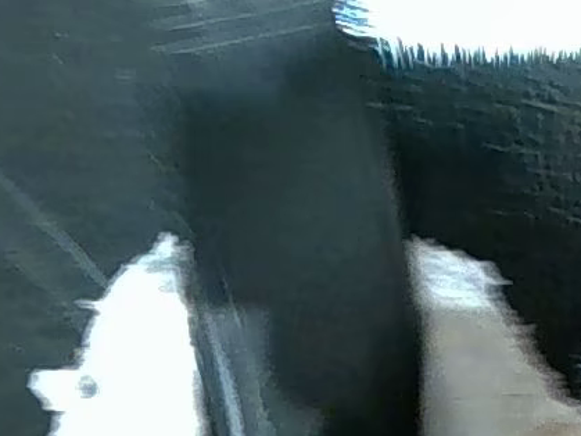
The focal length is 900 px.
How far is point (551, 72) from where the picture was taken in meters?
0.173

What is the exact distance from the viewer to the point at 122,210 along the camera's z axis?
0.599 feet

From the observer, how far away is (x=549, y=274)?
176 mm

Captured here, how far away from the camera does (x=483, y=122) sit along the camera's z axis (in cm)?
17.5

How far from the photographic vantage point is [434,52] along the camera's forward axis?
176 millimetres
